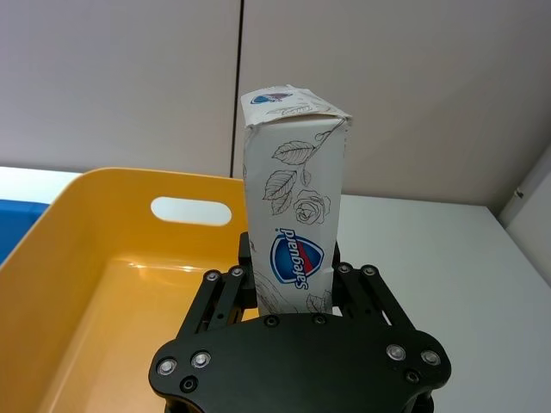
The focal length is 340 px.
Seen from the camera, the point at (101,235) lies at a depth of 13.3 inches.
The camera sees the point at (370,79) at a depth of 16.6 inches.
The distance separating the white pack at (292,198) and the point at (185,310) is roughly 10.4 inches.
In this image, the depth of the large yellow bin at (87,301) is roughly 12.5 inches.
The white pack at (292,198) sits 4.5 inches from the camera.
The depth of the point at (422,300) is 15.3 inches.
